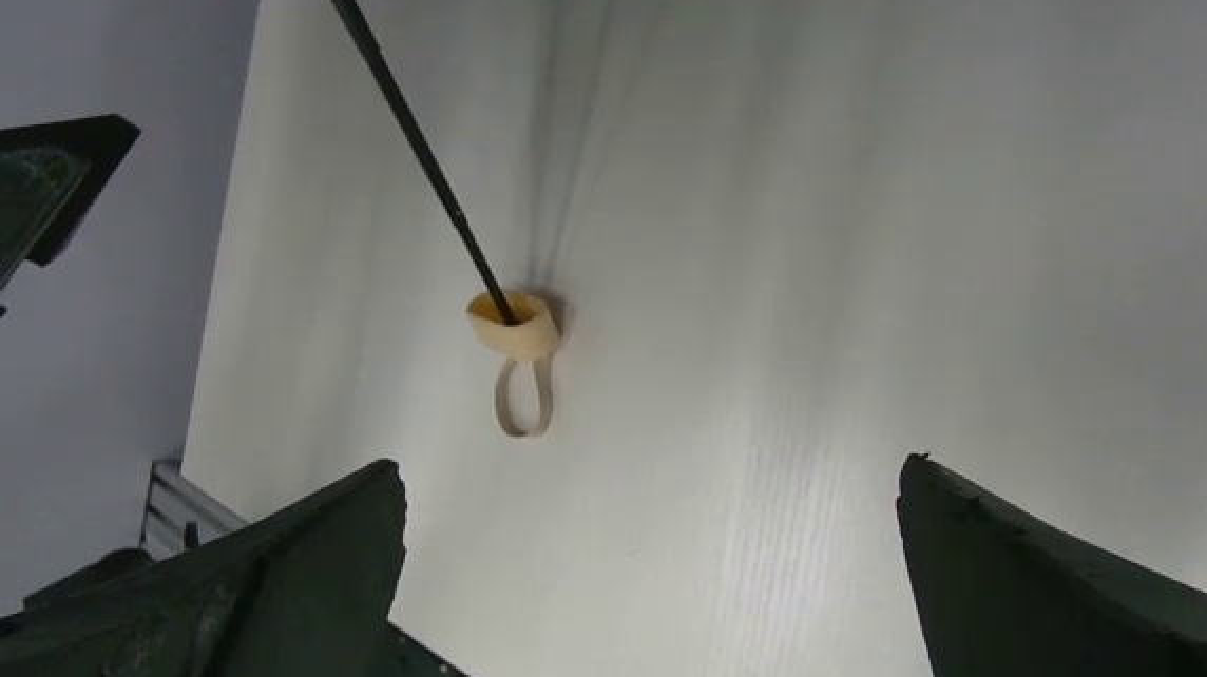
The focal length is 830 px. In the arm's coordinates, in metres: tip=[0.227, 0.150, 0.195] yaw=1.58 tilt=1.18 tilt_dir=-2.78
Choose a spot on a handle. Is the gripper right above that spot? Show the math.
Handle: pixel (513, 319)
Where the gripper would land: (996, 499)
Gap right in the image ~ -0.239 m
Gap up in the image ~ 0.097 m
Image right, in the arm's axes = (cos(yaw), sin(yaw)) = (cos(1.58), sin(1.58)) = (-0.009, 1.000)
Image up, in the arm's axes = (-sin(yaw), cos(yaw)) = (-1.000, -0.009)
Move = gap right * image right + gap up * image up = -0.239 * (-0.009, 1.000) + 0.097 * (-1.000, -0.009) = (-0.095, -0.240) m
New position = tip + move = (0.227, 0.150) + (-0.095, -0.240) = (0.132, -0.090) m
Length of the move = sqrt((-0.095)**2 + (-0.240)**2) = 0.258 m
Lined up (within 0.02 m)? 0.258 >= 0.02, so no
